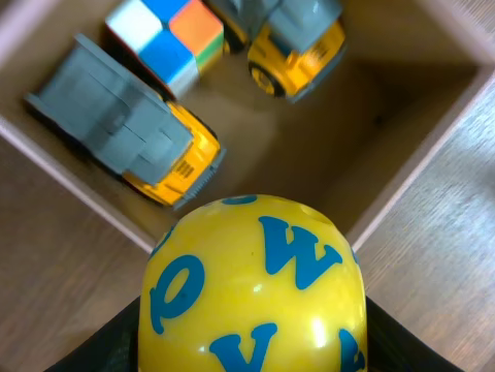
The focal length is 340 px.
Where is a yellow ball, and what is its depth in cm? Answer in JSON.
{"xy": [253, 284], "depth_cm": 6.9}
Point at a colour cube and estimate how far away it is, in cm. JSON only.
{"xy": [166, 37], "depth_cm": 19.7}
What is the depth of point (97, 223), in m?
0.25
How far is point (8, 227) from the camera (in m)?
0.24
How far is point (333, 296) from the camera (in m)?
0.07
